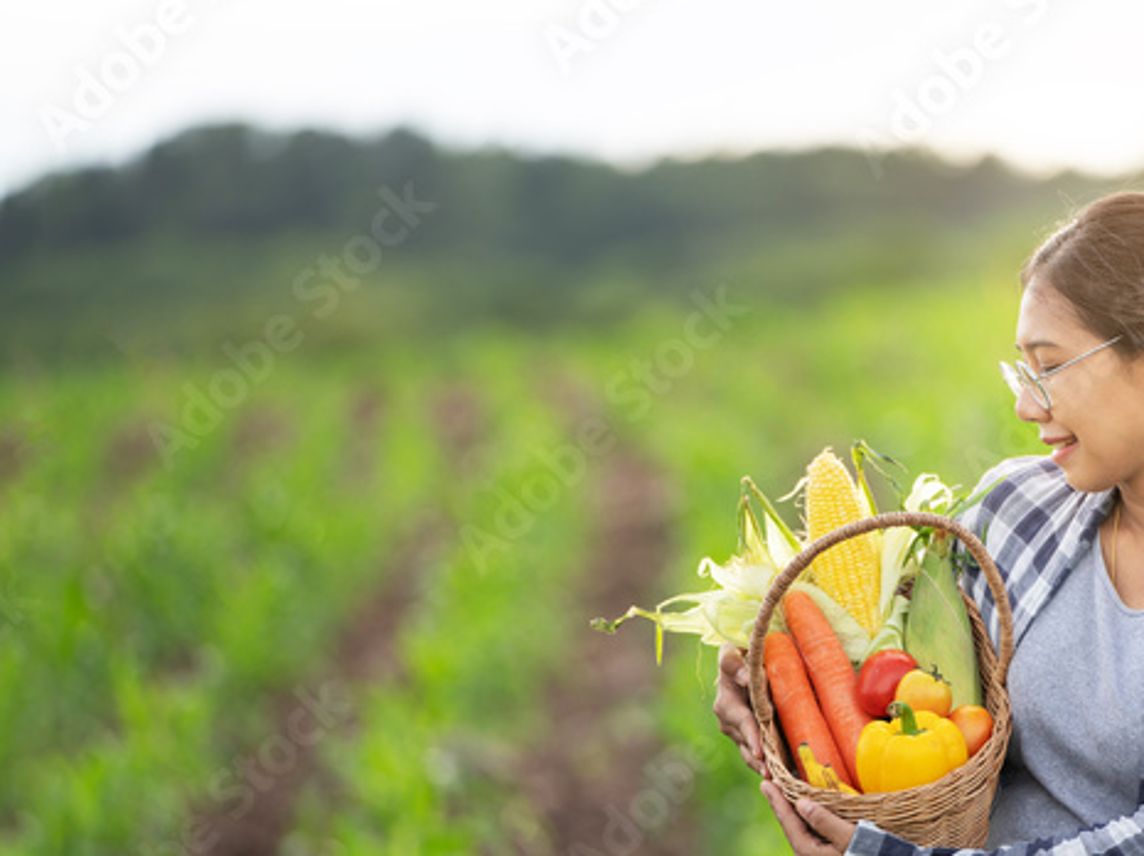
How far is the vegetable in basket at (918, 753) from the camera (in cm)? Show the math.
Edges: (857, 748), (968, 748)
Actual size ≈ 8.4 cm
Size in the image = 968 - 857 = 111 px
Focal length ≈ 5900 px
Distance = focal length · actual size / size in the image = 5900 · 8.4 / 111 = 446.5 cm
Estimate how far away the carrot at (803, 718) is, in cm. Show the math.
Edges: (767, 632), (828, 788)
Actual size ≈ 12.9 cm
Size in the image = √((828 - 767)² + (788 - 632)²) = 168 px
Distance = focal length · actual size / size in the image = 5900 · 12.9 / 168 = 453.0 cm
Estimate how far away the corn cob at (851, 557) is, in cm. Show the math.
Edges: (833, 452), (854, 621)
Actual size ≈ 13.4 cm
Size in the image = √((854 - 833)² + (621 - 452)²) = 170 px
Distance = focal length · actual size / size in the image = 5900 · 13.4 / 170 = 465.1 cm
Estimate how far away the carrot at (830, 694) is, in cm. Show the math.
Edges: (785, 593), (855, 778)
Actual size ≈ 15.2 cm
Size in the image = √((855 - 785)² + (778 - 593)²) = 198 px
Distance = focal length · actual size / size in the image = 5900 · 15.2 / 198 = 452.9 cm
